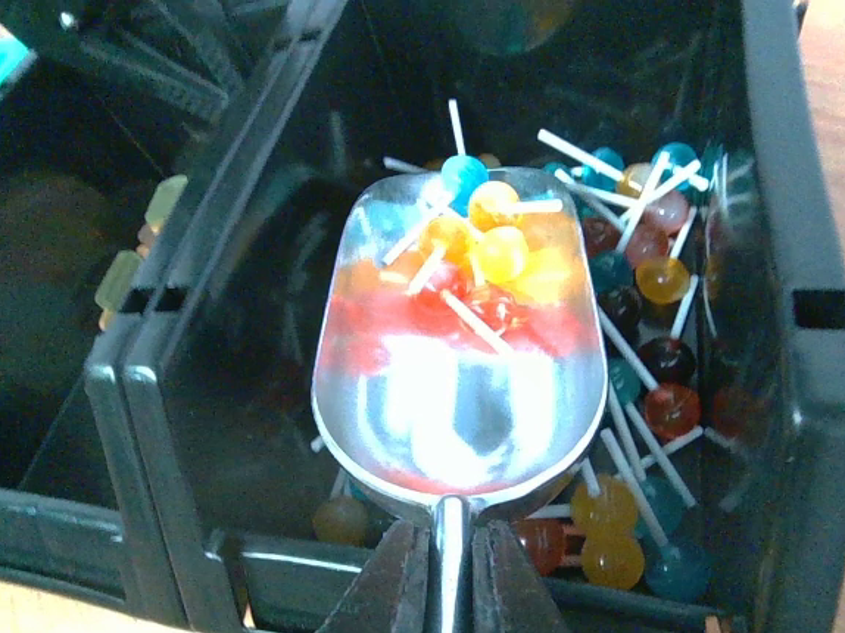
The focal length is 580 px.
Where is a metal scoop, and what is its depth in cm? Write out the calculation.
Location: (457, 433)
Edge pixels: (326, 444), (595, 429)
Apparent size = sqrt((595 - 326)**2 + (444 - 429)**2) = 269 px
Physical size ~ 5.0 cm
Distance = focal length * physical size / apparent size = 580 * 5.0 / 269 = 10.8 cm
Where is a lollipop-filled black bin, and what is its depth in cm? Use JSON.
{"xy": [630, 77], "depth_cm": 17.6}
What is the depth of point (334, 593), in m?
0.116
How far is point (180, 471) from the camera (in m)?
0.112
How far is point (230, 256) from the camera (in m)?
0.123
